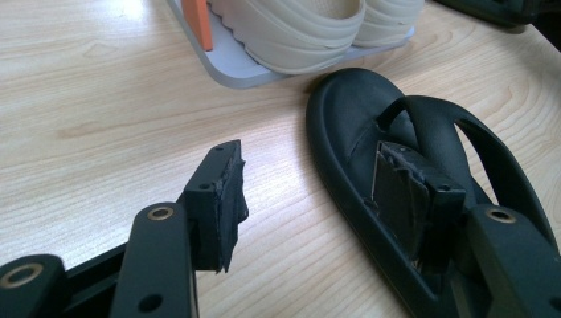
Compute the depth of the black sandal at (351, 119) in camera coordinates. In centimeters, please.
It's 21.6 cm away.
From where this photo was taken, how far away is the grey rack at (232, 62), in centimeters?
21.3 cm.
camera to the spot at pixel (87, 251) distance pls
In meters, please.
About 0.142 m from the camera.
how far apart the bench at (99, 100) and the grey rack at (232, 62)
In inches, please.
My estimate is 3.6 in.
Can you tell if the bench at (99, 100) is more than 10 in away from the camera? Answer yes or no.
No
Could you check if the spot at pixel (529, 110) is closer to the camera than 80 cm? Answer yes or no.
Yes
